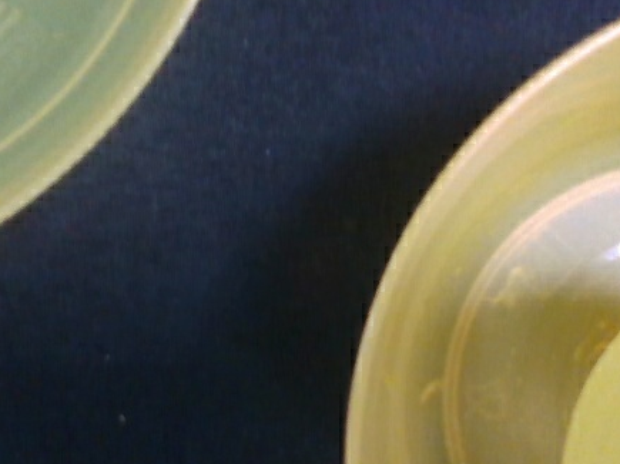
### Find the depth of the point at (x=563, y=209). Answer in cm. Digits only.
14.7

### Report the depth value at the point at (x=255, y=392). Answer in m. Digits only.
0.148

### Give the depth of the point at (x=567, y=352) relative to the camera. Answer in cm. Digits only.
14.8

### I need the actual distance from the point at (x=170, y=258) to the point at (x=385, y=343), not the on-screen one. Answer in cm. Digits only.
5.1

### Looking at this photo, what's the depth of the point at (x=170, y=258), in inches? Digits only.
5.8

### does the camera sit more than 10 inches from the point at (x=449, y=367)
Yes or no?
No

